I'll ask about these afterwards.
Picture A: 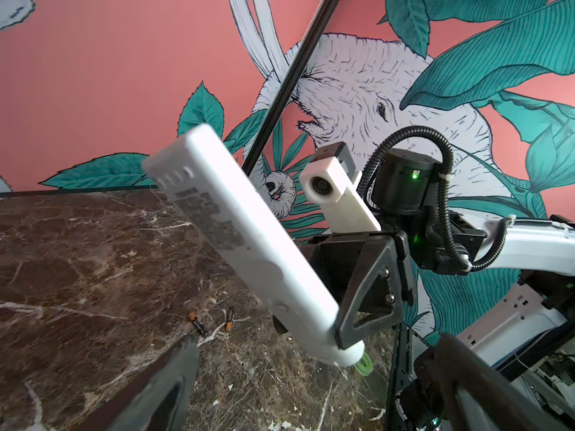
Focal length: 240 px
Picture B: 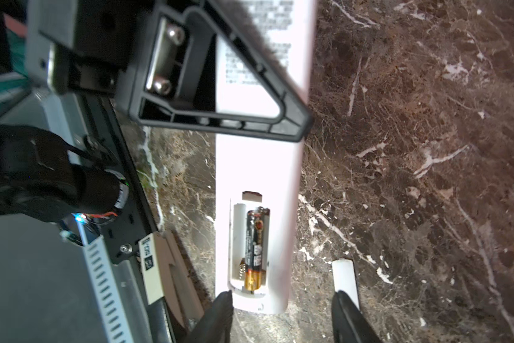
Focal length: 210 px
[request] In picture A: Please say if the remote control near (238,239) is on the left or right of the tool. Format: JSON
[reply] {"value": "left"}
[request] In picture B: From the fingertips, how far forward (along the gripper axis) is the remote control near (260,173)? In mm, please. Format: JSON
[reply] {"value_mm": 40}
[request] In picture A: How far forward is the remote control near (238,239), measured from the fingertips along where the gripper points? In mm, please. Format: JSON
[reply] {"value_mm": 42}
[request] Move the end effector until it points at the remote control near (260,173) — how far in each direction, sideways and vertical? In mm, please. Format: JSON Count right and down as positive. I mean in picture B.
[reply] {"right_mm": -10, "down_mm": -43}
